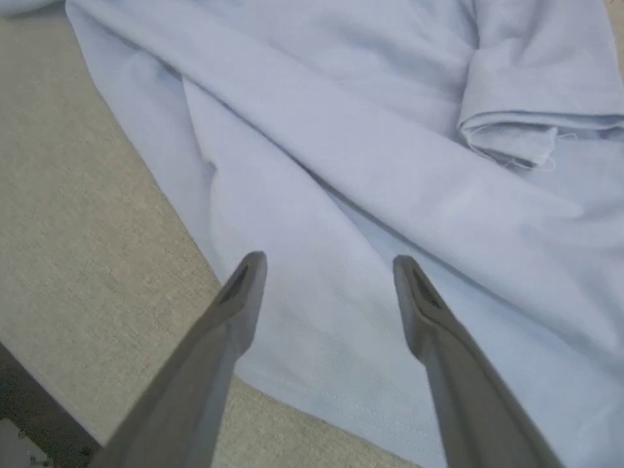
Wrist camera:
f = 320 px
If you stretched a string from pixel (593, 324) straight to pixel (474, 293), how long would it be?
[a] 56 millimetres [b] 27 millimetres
a
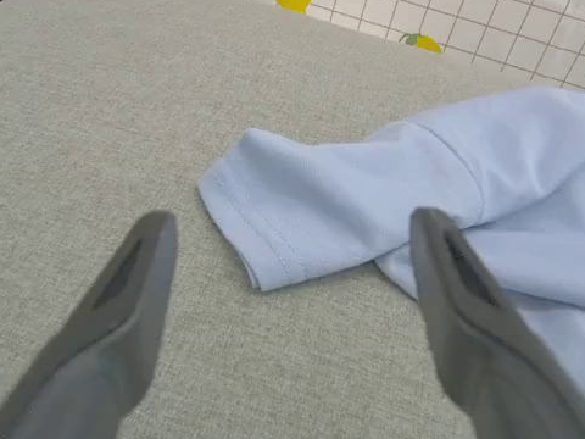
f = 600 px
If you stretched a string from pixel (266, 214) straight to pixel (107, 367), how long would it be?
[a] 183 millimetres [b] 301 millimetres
a
